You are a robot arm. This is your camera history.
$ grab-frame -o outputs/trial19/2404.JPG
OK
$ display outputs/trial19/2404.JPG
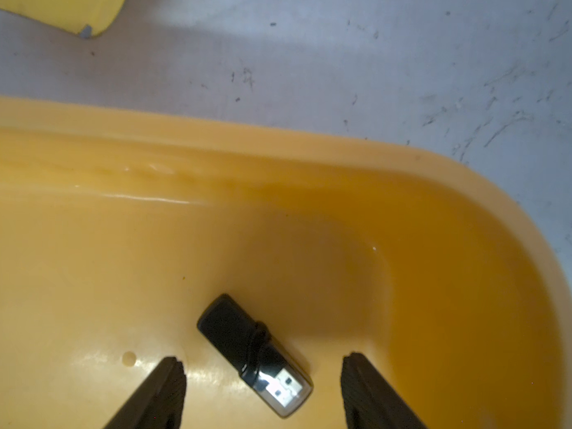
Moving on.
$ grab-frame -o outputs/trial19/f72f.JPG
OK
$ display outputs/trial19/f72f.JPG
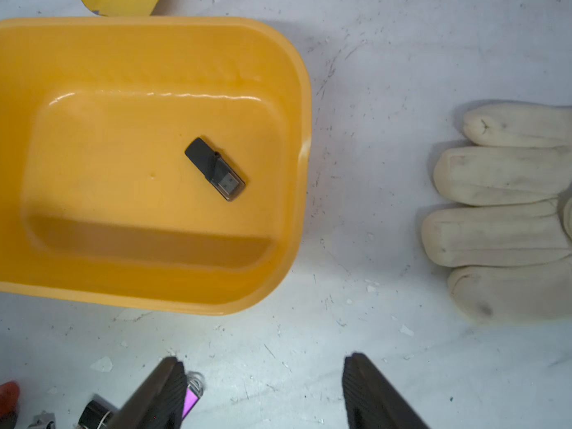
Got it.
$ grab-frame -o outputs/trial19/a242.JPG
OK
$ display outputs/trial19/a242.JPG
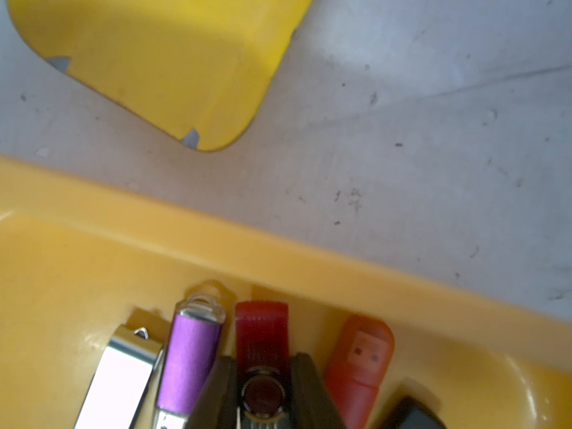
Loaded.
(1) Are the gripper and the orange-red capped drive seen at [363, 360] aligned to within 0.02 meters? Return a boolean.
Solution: False
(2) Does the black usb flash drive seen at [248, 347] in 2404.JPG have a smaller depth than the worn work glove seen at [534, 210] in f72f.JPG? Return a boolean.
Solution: True
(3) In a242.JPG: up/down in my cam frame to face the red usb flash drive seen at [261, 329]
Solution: up
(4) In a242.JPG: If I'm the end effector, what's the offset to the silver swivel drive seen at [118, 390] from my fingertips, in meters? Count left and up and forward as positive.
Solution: [+0.051, -0.008, -0.001]
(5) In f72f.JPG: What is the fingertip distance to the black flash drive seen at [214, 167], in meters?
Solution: 0.151
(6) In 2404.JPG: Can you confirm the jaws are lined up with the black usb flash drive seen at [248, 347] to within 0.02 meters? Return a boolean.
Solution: True
